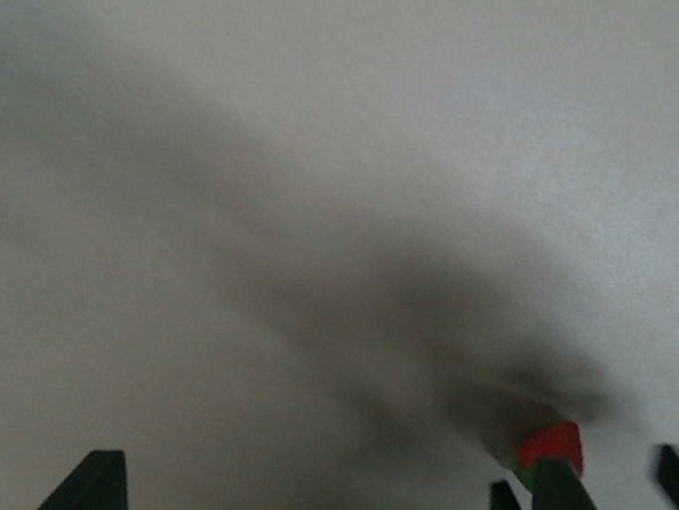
Question: Estimate how far the spot at pixel x=332, y=214 lies from the spot at pixel x=130, y=198 in the physical scene. A rough figure will do.
Answer: 3 inches

Question: Estimate how far the spot at pixel x=544, y=216 lies from the spot at pixel x=401, y=40 in the physical scene. A rough figure will do.
Answer: 4 inches

Question: Estimate how far the spot at pixel x=43, y=368 lies from the spot at pixel x=437, y=296 in the physical scene. A rough figure will do.
Answer: 7 inches

Question: In this picture, how far from the camera is the spot at pixel x=307, y=441? A rough figure will do.
Answer: 12 inches

Question: What's the depth to the spot at pixel x=437, y=296? A rough figure will do.
Answer: 12 inches

Question: Quick one: depth of the spot at pixel x=130, y=198? A rough figure will do.
Answer: 11 inches

